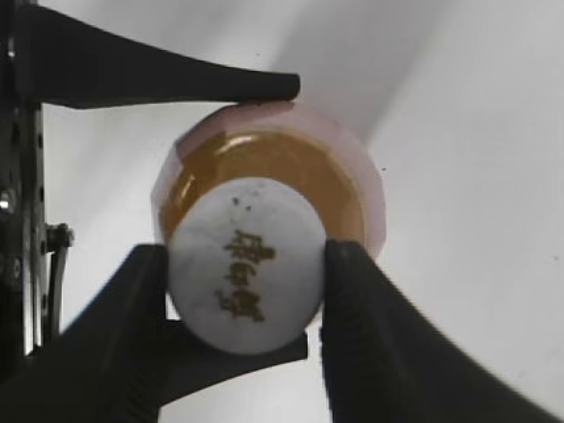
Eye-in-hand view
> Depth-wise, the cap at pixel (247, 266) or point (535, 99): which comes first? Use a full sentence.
Between the cap at pixel (247, 266) and point (535, 99), the one closer to the camera is the cap at pixel (247, 266).
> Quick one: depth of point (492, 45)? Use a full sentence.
Looking through the camera, point (492, 45) is about 32 centimetres away.
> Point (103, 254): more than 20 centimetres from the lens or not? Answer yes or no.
Yes.
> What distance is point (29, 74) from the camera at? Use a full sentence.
Point (29, 74) sits 16 centimetres from the camera.
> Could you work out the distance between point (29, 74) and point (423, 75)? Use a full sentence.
The distance separating point (29, 74) and point (423, 75) is roughly 21 centimetres.
